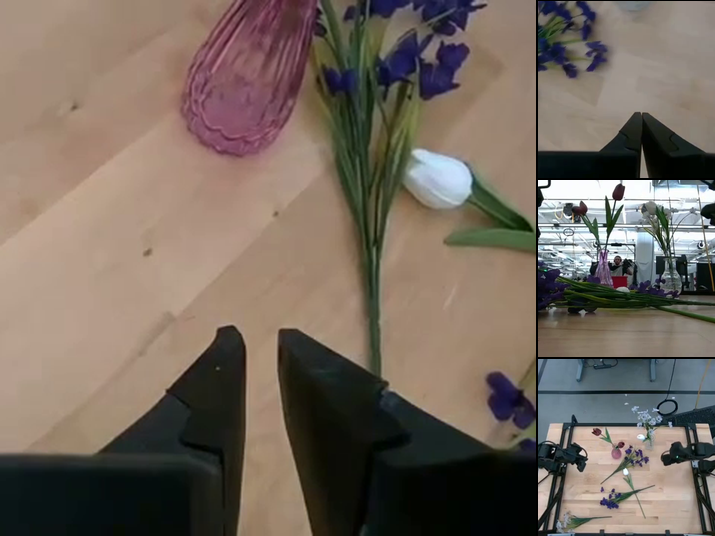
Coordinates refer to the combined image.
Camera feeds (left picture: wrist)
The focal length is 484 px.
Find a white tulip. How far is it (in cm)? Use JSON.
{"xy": [436, 178], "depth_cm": 30.7}
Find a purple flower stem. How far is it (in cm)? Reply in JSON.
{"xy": [374, 280], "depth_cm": 29.5}
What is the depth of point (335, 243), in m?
0.303
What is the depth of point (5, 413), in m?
0.235
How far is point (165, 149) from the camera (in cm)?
29.4
